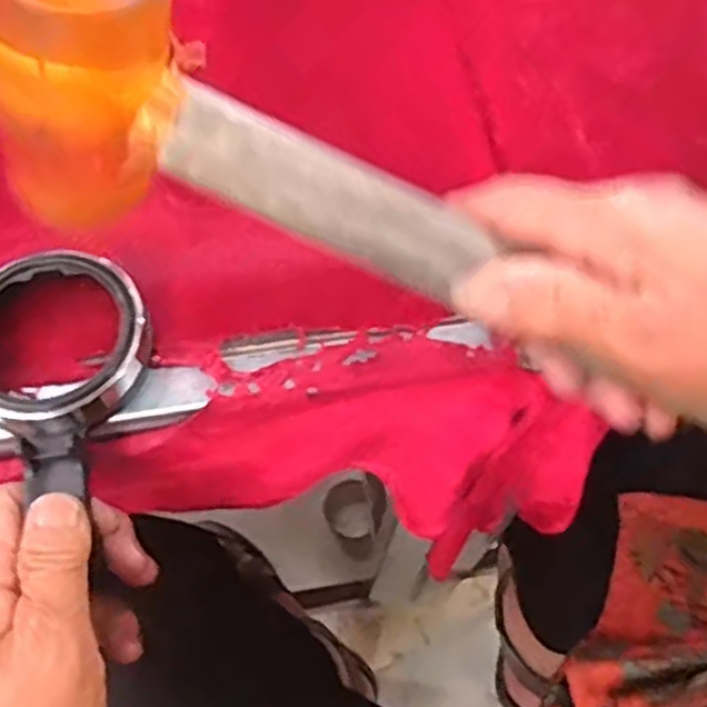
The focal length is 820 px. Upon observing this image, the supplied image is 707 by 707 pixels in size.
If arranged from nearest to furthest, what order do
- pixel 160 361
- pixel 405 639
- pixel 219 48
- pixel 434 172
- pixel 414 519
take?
pixel 160 361 → pixel 434 172 → pixel 219 48 → pixel 414 519 → pixel 405 639

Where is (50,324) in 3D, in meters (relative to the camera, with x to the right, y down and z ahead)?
(-0.121, -0.012, 0.325)

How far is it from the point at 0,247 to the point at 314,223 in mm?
156

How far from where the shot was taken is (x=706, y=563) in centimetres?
41.5

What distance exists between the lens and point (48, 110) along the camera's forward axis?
24.9 cm

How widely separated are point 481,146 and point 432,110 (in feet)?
0.100

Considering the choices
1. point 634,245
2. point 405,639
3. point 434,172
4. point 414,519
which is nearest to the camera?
point 634,245

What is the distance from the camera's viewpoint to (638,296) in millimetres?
232

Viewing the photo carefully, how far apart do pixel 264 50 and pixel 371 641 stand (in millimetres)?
751

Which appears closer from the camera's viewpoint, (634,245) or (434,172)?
(634,245)

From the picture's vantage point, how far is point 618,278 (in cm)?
23.8

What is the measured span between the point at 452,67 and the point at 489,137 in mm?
43

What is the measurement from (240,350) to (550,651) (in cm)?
47.0

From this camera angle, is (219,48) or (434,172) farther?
(219,48)

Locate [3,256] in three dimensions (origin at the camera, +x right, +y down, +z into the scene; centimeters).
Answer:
(-14.6, -4.1, 33.8)

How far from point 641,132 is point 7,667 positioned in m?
0.324

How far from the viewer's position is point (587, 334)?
23.8cm

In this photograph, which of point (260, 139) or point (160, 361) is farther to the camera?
point (160, 361)

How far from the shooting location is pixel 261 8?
0.419 metres

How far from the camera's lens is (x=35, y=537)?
0.904ft

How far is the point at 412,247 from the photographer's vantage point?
0.867 ft

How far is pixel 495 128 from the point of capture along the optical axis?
369 mm

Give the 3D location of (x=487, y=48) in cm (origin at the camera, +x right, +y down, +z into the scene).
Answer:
(6.3, -14.3, 38.3)
